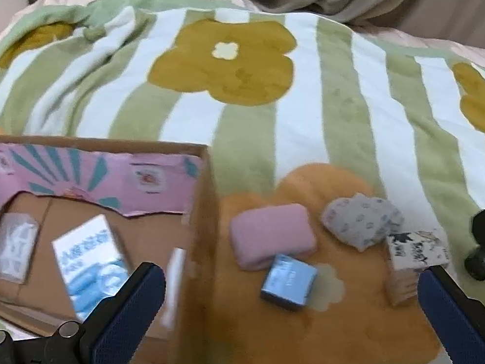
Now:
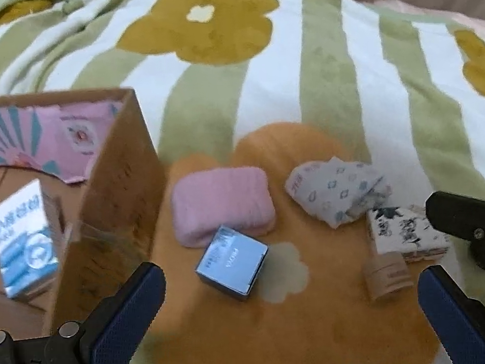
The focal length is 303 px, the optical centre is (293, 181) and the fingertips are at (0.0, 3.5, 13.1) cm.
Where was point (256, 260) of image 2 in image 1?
[309, 280]
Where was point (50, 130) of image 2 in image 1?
[118, 172]
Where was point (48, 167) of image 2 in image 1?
[105, 202]
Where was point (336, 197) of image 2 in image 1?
[363, 228]
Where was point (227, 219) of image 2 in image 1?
[280, 247]
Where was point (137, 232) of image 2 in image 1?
[210, 262]
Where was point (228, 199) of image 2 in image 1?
[279, 231]
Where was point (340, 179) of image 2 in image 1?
[366, 213]
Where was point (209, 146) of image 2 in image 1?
[255, 185]
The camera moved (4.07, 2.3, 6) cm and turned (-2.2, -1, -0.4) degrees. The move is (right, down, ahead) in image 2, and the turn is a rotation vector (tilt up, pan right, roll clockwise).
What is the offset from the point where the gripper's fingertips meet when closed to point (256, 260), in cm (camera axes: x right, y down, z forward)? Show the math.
Same point in image 1: (309, 280)
Lens distortion: small
Without the rotation = (309, 280) rotated by (2.2, 1, 0.4) degrees = (313, 267)
Disparity in x = 313 - 256 = 57 px
Pixels from centre = 313 - 293 = 20 px
Depth = (focal length * move right - pixels from centre * move ahead) / disparity = (303 * 4.07 - 20 * 6) / 57 = (1233.21 - 120) / 57 = 1113.21 / 57 = 19.5 cm
Right of the camera ≈ -2.5 cm
Down from the camera ≈ 5.2 cm
Offset = (right, down, depth) - fingertips = (-2.5, 5.2, 19.5) - (0.0, 3.5, 13.1) = (-2.5, 1.7, 6.4) cm
Between the fingers? no
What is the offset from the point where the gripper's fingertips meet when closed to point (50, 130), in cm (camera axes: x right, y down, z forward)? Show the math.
Same point in image 1: (118, 172)
Lens distortion: too large to triangulate
Depth ≈ 18.2 cm
Right of the camera ≈ -19.5 cm
Down from the camera ≈ -4.1 cm
Offset = (right, down, depth) - fingertips = (-19.5, -4.1, 18.2) - (0.0, 3.5, 13.1) = (-19.5, -7.6, 5.1) cm
Between the fingers? no
